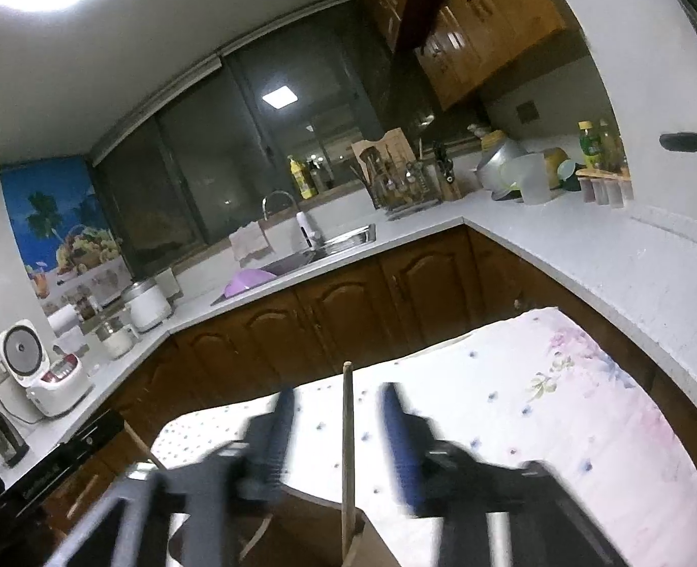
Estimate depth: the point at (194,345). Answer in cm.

136.0 centimeters.

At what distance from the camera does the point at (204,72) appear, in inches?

60.5 inches.

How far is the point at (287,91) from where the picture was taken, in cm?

163.1 centimeters.

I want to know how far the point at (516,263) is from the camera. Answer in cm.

69.9 centimeters.

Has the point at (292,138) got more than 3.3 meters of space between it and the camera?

Nope.

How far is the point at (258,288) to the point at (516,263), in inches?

39.5 inches.

